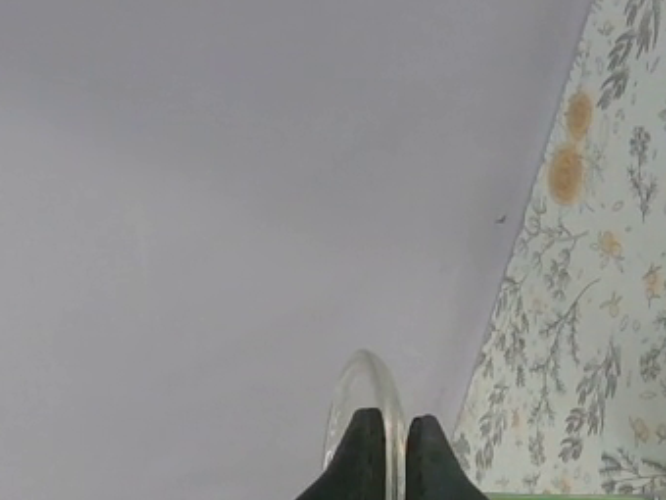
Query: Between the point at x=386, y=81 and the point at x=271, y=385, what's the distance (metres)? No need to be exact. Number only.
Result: 0.26
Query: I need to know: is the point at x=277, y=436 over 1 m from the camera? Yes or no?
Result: No.
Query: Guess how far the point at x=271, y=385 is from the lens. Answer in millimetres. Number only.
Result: 623
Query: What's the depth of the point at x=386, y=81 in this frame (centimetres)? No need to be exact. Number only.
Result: 51
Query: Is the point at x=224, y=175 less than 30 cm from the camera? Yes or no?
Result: No.
